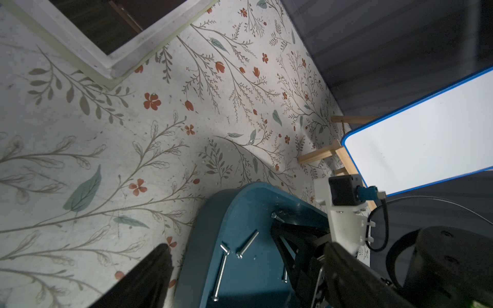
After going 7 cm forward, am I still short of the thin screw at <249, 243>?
yep
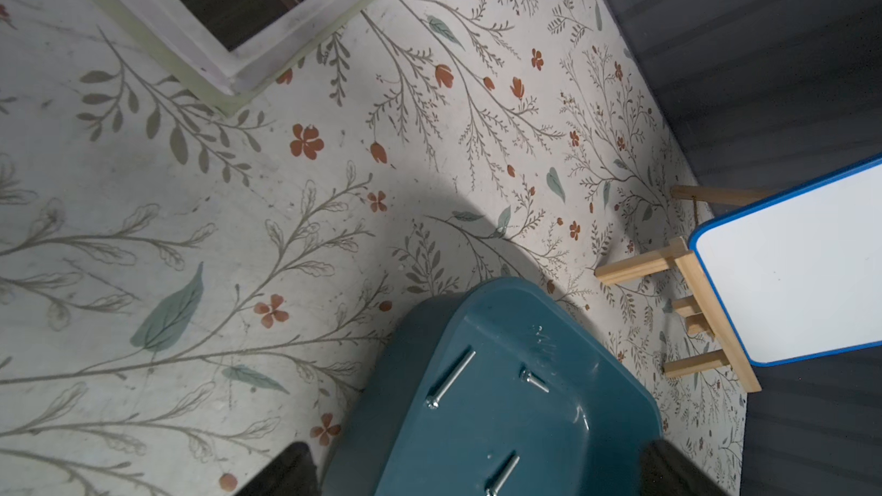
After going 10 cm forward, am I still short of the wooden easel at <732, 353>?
yep
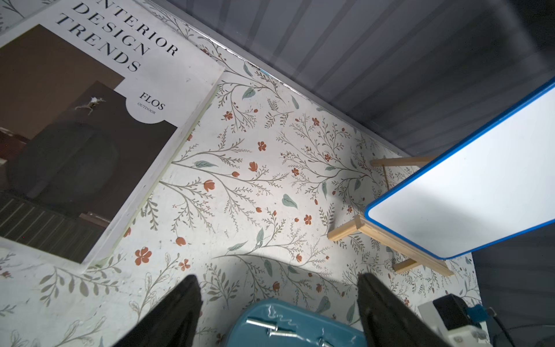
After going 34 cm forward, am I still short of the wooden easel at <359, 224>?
nope
